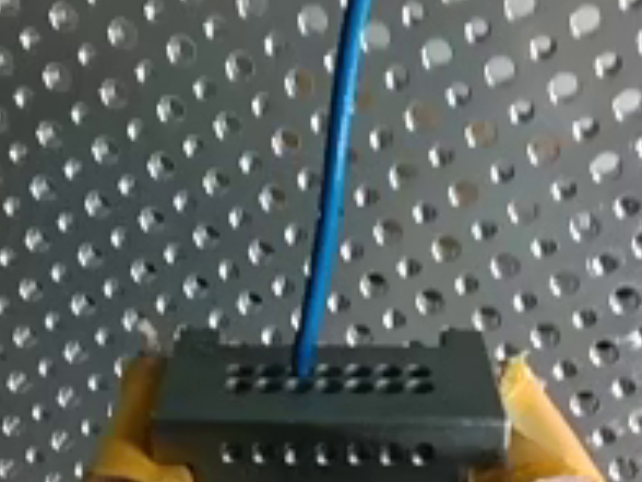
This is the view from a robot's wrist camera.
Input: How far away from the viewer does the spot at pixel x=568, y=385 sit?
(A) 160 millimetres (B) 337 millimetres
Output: (B) 337 millimetres
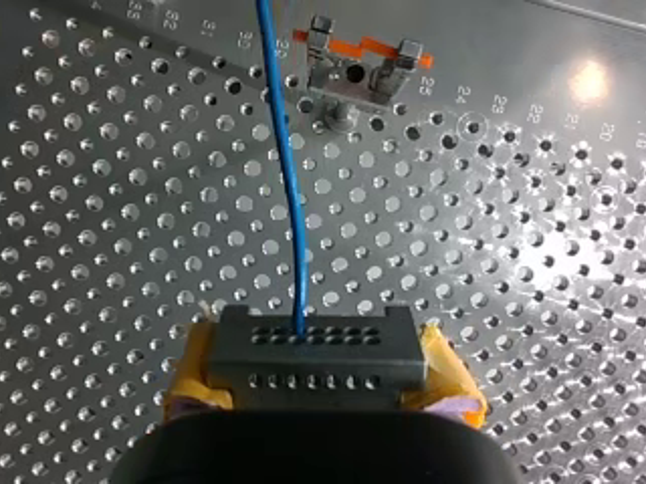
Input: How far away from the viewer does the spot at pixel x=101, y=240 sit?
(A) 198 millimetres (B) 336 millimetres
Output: (B) 336 millimetres
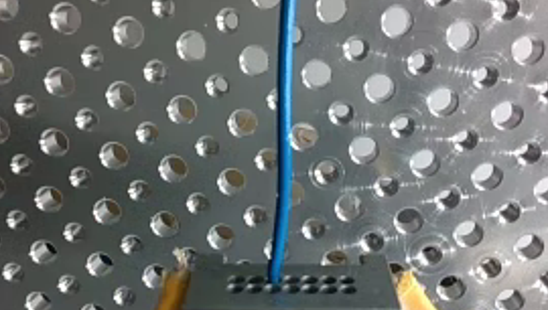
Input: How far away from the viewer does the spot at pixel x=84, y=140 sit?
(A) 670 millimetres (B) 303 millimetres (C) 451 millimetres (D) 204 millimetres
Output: (D) 204 millimetres
